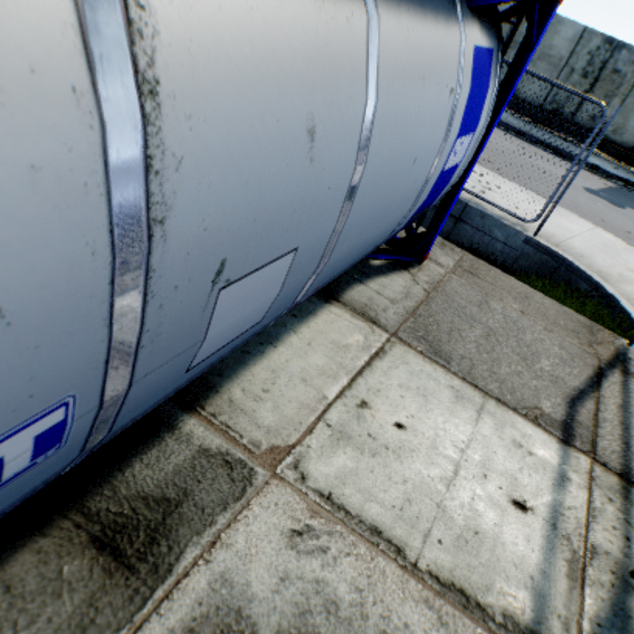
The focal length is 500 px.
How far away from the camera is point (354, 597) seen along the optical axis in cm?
266

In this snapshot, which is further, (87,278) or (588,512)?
(588,512)

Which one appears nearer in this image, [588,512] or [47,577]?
[47,577]

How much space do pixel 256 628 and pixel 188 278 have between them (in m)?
1.80

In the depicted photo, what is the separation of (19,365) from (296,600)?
2001 mm

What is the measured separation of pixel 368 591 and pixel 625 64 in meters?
21.1

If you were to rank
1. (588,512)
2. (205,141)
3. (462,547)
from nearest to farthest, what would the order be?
(205,141), (462,547), (588,512)

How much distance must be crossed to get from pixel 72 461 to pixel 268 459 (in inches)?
58.2

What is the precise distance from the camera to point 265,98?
1.69m

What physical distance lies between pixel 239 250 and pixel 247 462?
1699 mm

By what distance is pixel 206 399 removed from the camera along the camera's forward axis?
135 inches

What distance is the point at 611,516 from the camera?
378cm

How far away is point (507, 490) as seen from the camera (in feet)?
12.0

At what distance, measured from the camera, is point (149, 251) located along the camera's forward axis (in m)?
1.45

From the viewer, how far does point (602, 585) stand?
3247mm

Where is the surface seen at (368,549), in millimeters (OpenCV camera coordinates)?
(305, 1390, 2911)

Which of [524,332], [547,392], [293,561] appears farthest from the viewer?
[524,332]

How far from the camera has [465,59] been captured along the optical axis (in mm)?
3714

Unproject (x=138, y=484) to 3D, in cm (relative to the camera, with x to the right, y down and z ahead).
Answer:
(-101, 95, 278)

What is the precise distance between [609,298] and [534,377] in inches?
143

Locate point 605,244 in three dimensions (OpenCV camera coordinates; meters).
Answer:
(5.64, -1.41, 9.67)

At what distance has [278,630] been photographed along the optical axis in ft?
7.91

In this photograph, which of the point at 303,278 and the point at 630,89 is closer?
the point at 303,278
